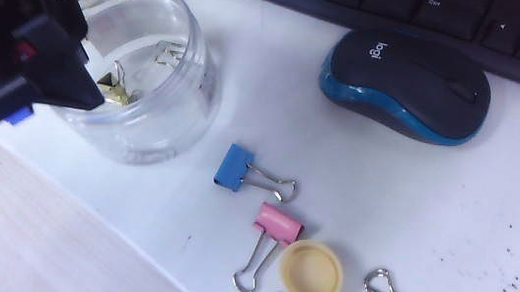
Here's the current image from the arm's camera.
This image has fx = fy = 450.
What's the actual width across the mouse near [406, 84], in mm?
54 mm.
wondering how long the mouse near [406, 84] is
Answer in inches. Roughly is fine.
4 in.
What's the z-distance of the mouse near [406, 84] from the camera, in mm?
249 mm.
